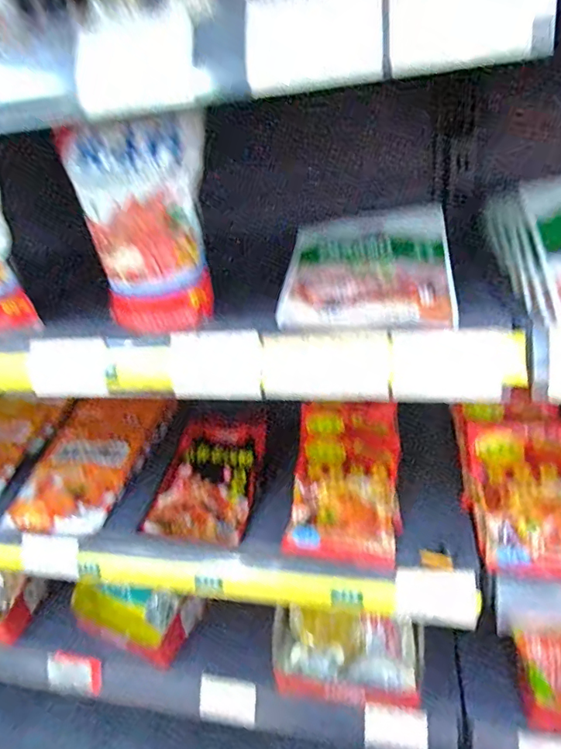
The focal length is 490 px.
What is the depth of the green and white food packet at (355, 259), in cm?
39.7
